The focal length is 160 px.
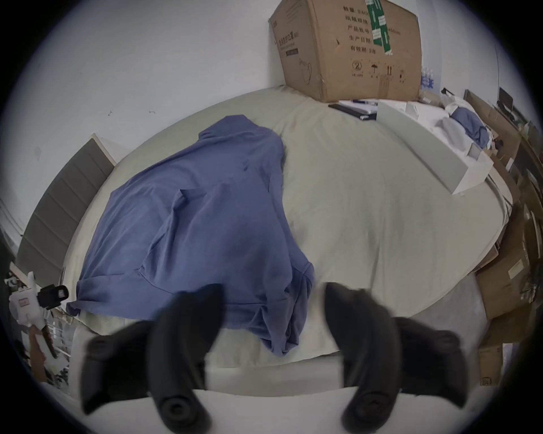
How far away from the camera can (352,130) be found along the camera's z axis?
30.3 centimetres

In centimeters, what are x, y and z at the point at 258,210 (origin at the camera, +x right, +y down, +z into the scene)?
(-1.7, -0.9, 21.6)

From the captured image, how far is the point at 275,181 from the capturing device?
233mm

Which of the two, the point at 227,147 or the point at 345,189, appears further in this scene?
the point at 227,147

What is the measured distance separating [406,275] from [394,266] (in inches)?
0.78

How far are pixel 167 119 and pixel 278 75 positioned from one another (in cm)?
81.1

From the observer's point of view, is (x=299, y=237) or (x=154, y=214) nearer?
(x=299, y=237)

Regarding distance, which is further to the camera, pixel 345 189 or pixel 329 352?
pixel 345 189

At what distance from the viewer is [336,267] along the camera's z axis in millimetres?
154

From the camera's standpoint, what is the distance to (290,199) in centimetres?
21.9

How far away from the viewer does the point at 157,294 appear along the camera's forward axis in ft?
0.53

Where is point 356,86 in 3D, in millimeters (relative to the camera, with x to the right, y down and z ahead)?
(309, -475, 403)

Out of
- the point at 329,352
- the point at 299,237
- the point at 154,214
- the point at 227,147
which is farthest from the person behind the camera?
the point at 227,147

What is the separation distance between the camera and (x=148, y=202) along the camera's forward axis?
28.2 cm

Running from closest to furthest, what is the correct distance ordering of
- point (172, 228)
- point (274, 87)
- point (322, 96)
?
point (172, 228), point (322, 96), point (274, 87)

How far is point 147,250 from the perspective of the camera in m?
0.21

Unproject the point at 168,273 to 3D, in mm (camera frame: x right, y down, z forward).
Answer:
(-137, 75, 179)

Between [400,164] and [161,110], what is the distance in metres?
1.30

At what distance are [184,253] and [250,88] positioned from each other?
1076 millimetres

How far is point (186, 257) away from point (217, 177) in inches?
5.78

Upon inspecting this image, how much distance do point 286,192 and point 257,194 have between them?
43mm

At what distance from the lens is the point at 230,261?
0.643ft

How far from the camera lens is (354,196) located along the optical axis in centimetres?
20.0
